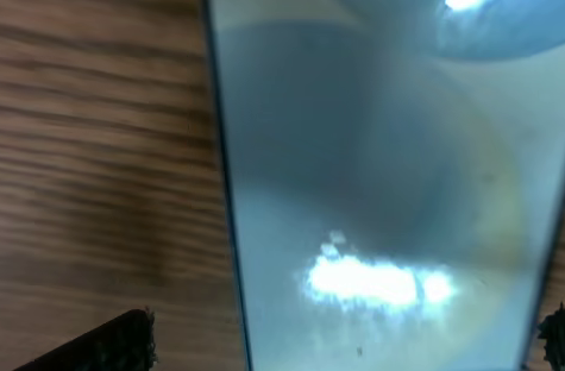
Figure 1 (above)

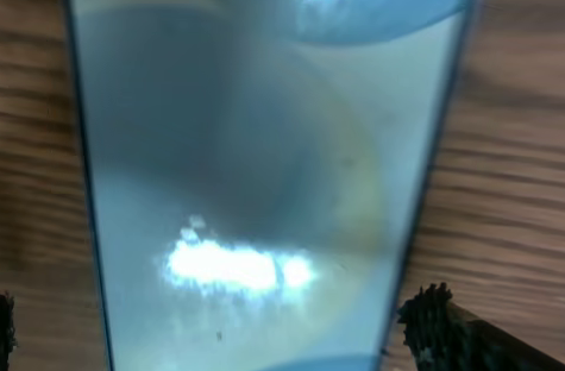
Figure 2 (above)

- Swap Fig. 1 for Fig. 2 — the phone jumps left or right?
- Left
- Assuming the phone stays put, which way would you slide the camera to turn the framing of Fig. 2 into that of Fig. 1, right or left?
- Left
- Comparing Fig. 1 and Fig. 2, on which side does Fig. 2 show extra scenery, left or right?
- Right
